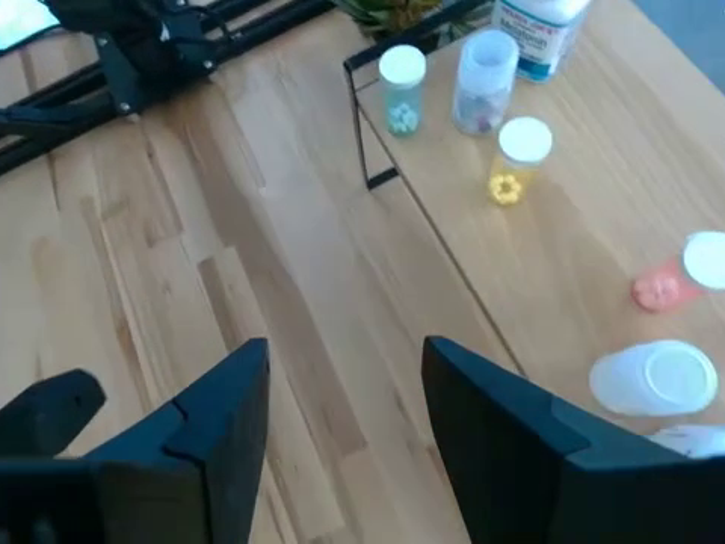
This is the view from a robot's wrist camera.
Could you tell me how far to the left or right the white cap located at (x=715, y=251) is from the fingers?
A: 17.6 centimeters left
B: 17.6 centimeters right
B

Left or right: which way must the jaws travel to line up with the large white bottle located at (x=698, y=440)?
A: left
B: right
B

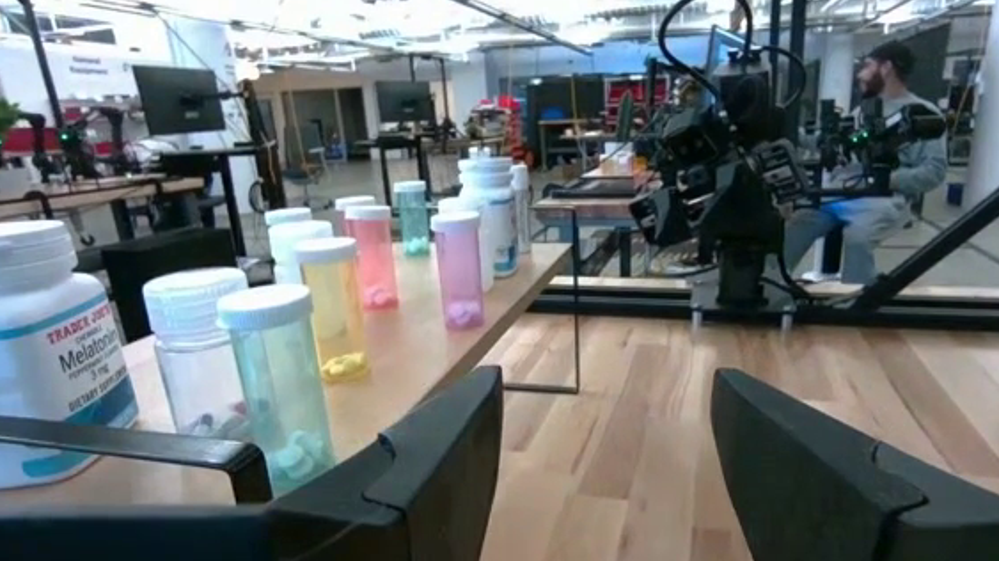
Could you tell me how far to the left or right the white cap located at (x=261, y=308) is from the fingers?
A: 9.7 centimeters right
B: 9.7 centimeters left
B

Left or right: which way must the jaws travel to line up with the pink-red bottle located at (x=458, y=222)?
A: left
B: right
A

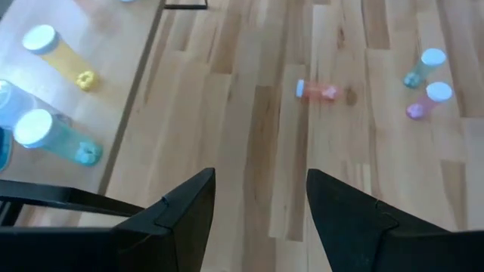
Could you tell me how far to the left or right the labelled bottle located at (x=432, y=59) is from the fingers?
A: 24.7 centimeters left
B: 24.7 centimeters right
B

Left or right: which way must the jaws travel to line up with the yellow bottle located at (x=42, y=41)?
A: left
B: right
A

